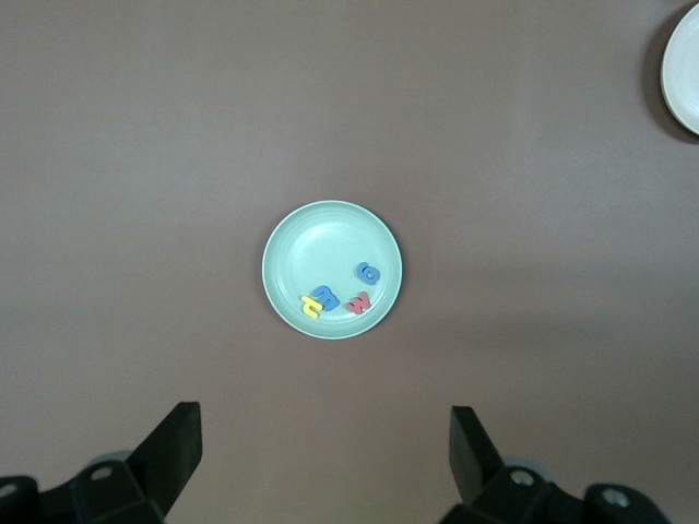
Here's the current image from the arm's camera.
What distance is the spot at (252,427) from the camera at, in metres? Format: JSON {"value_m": 0.659}
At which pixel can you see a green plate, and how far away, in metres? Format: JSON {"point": [317, 240], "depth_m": 0.620}
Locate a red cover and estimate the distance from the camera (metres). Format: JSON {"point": null, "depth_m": null}
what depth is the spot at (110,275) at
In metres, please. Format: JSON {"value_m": 0.631}
